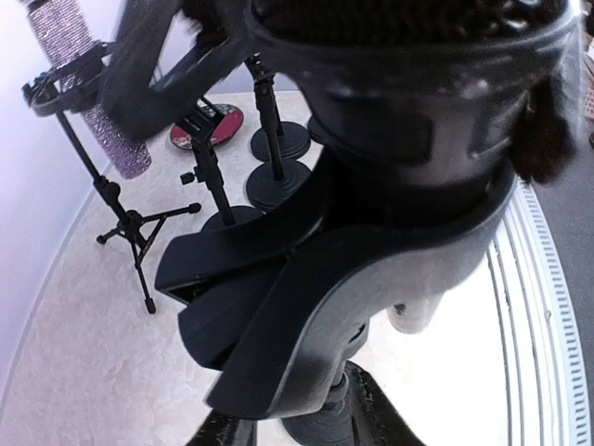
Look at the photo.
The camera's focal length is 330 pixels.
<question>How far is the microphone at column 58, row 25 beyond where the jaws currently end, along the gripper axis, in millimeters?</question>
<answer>149</answer>
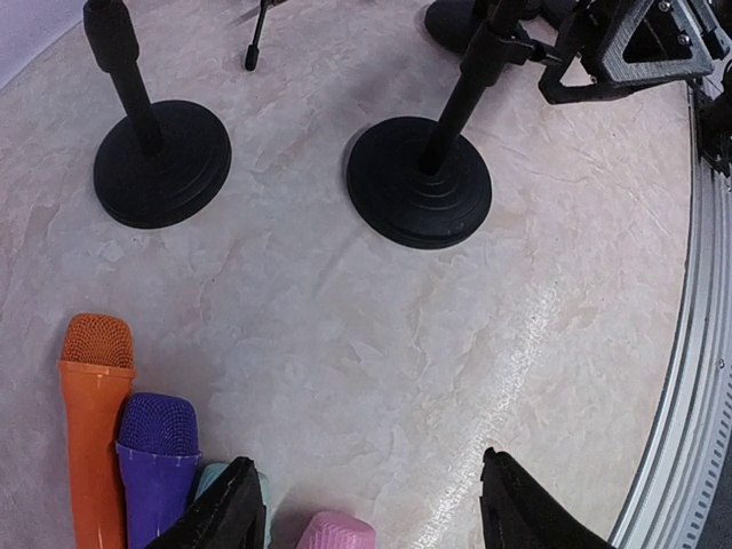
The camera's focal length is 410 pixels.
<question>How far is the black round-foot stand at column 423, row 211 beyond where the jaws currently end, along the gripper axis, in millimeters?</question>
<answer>206</answer>
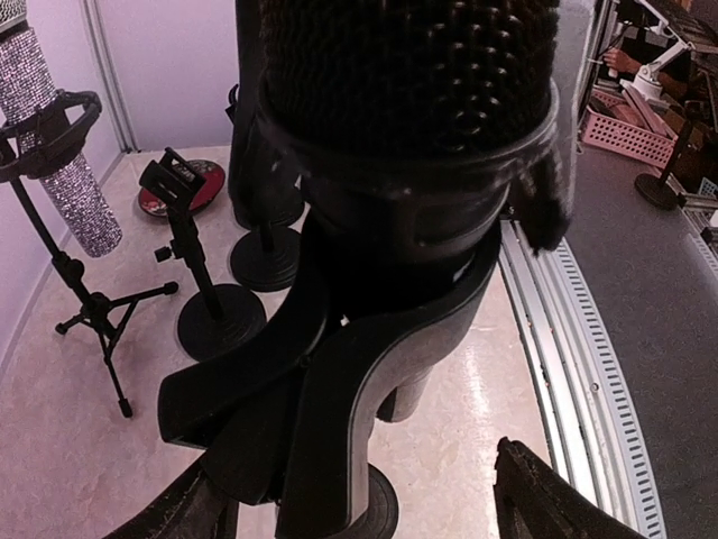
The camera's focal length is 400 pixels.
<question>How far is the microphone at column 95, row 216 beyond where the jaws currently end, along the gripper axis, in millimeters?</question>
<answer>184</answer>
